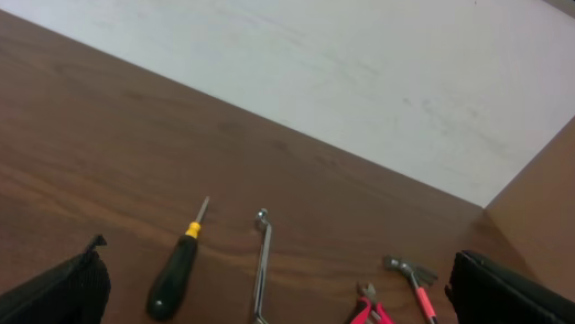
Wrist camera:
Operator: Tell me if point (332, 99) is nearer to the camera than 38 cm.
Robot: Nope.
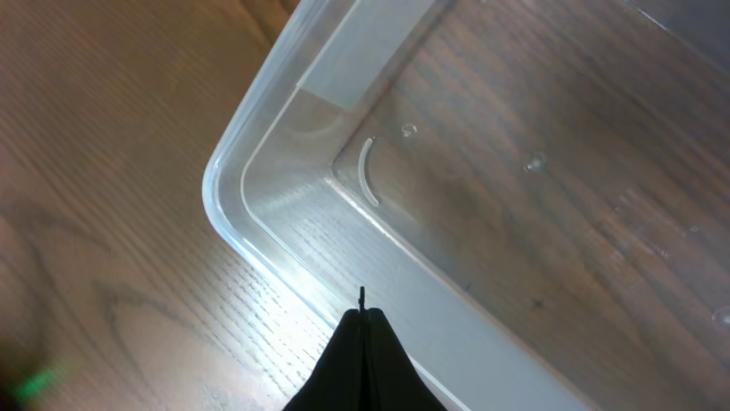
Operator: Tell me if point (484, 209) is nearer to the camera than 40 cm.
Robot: Yep.
